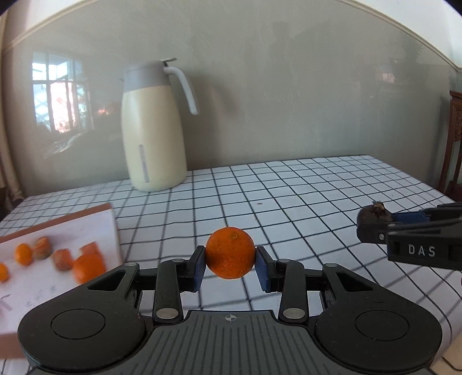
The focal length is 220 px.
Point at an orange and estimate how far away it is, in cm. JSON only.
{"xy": [230, 249], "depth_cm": 13.6}
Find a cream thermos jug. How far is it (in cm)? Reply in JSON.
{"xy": [151, 124], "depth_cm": 38.8}
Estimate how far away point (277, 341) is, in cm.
4.8
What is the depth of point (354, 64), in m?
0.516
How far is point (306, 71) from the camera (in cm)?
51.6
